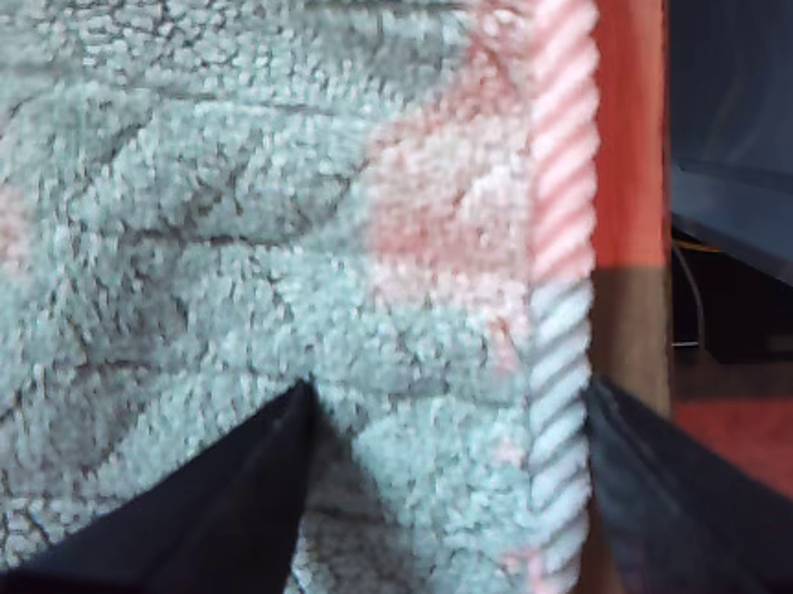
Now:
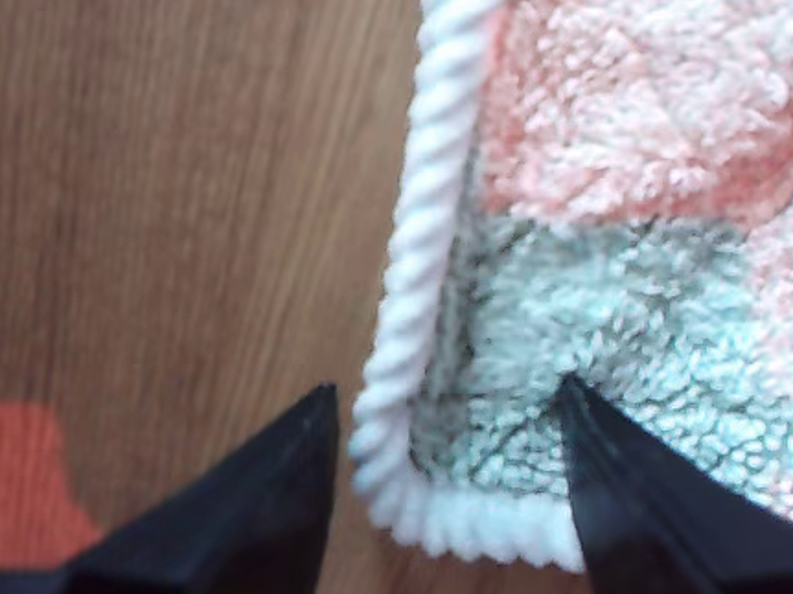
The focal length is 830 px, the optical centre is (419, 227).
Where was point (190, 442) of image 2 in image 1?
out of view
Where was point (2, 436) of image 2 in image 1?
out of view
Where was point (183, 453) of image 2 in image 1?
out of view
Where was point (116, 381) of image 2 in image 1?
out of view
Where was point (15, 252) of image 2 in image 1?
out of view
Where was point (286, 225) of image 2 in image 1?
out of view
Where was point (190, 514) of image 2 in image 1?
on the gripper
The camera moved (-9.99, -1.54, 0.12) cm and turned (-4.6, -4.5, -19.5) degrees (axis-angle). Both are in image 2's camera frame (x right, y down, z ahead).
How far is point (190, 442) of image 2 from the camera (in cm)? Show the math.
Same point in image 1: out of view, so can't triangulate
Depth by eye ≈ 15.2 cm
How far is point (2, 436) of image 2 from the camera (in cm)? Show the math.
Same point in image 1: out of view, so can't triangulate
Depth by eye ≈ 15.6 cm
